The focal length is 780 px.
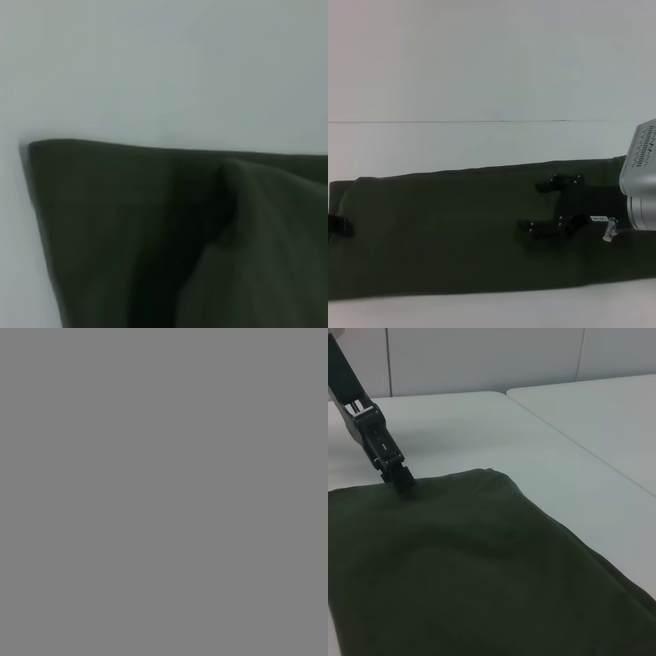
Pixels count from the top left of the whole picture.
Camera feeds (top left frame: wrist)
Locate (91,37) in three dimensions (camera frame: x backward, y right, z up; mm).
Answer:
(-250, -23, 40)

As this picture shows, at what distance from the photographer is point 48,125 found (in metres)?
0.228

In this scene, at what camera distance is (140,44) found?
26.1cm

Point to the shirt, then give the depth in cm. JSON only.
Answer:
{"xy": [279, 318], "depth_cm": 23.2}

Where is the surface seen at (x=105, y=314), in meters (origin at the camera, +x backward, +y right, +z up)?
(-0.213, -0.016, -0.041)

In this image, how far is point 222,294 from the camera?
0.227 meters

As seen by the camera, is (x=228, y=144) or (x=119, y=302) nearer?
(x=119, y=302)

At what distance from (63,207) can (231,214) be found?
55 mm

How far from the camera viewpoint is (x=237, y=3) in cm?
29.7

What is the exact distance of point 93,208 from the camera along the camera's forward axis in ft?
0.730

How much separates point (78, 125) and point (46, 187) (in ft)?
0.087

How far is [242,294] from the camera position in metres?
0.230

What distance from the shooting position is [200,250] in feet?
0.772

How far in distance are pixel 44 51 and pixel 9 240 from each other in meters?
0.064

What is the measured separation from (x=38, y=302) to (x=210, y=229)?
0.062 m

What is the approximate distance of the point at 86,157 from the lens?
0.744 feet

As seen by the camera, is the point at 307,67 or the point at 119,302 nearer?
the point at 119,302
